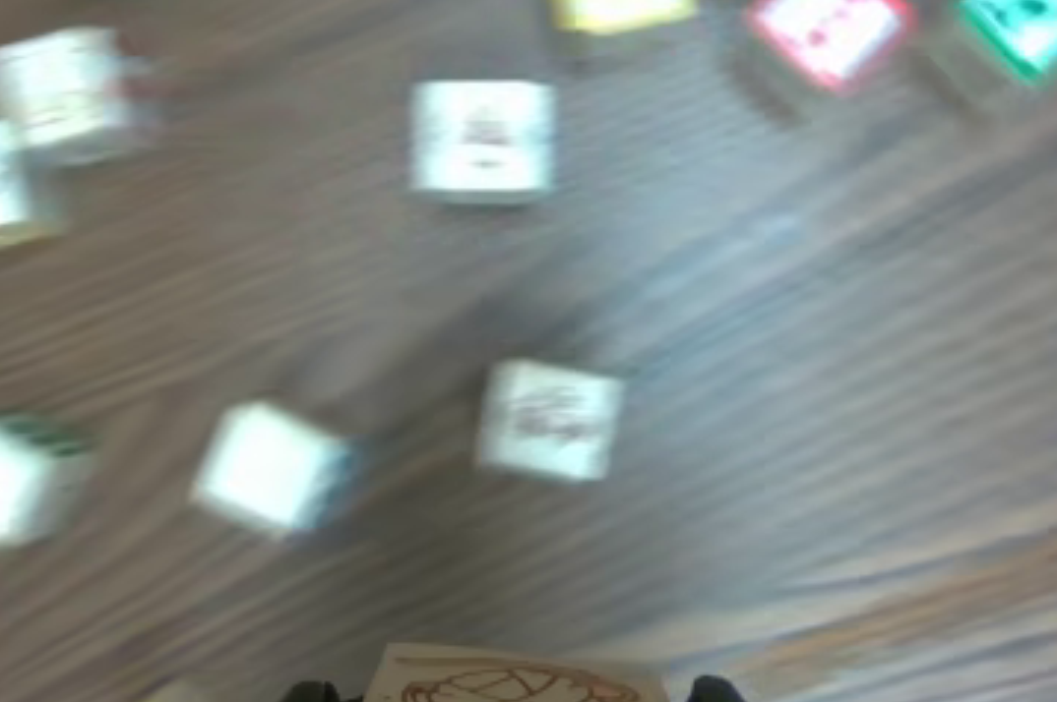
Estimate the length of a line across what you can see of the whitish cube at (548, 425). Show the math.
Physical size ~ 2.9 cm
Endpoints: (539, 472), (560, 368)
Apparent size = sqrt((560 - 539)**2 + (472 - 368)**2) = 106 px
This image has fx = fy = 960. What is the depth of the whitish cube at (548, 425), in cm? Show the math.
Distance = focal length * physical size / apparent size = 960 * 2.9 / 106 = 26.3 cm
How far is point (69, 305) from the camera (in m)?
0.308
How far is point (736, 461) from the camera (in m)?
0.292
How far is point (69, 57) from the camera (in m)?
0.272
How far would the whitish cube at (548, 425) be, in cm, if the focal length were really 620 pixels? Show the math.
Distance = focal length * physical size / apparent size = 620 * 2.9 / 106 = 17.0 cm
